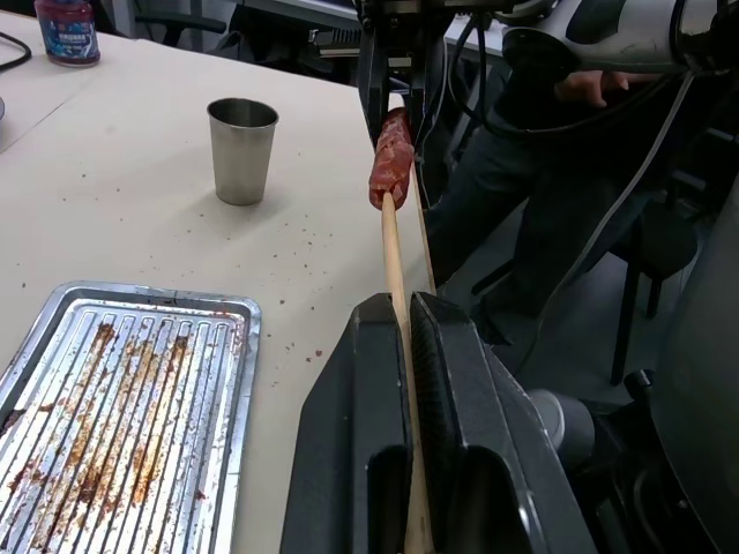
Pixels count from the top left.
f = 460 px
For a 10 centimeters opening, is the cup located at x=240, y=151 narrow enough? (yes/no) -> Yes
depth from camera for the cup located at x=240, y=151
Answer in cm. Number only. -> 41
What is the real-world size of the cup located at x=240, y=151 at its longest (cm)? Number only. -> 10
